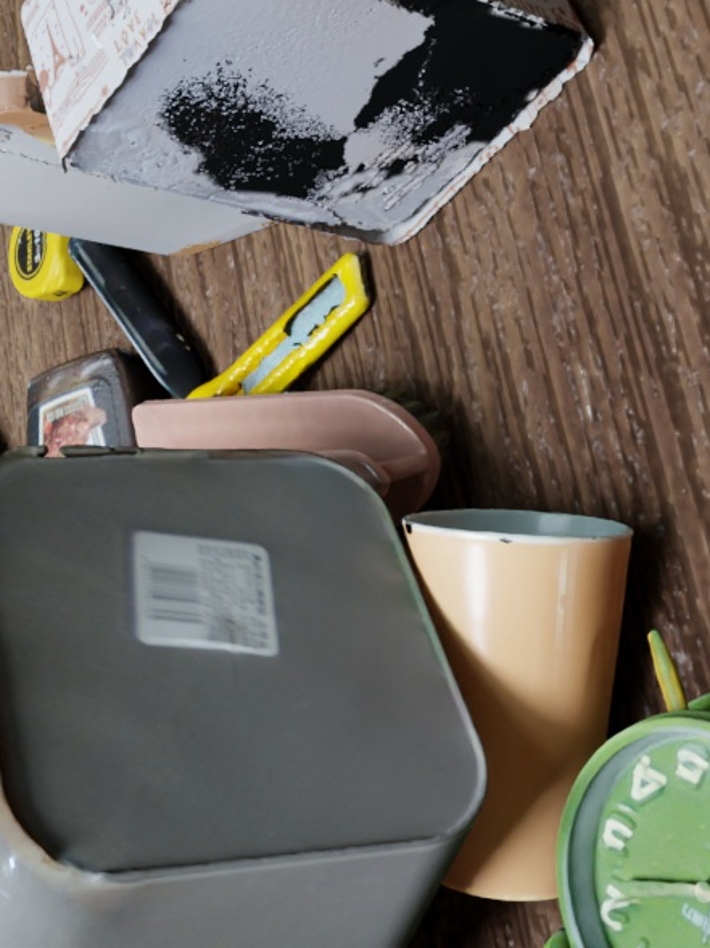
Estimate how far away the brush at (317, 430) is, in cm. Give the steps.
Edges: (139, 404), (436, 486)
True span across the line of sight: about 12.6 cm
Span in pixels = sqrt((436 - 139)^2 + (486 - 404)^2) = 308 px
Focal length: about 1480 px
Depth = focal length * true span / span in pixels = 1480 * 12.6 / 308 = 60.5 cm
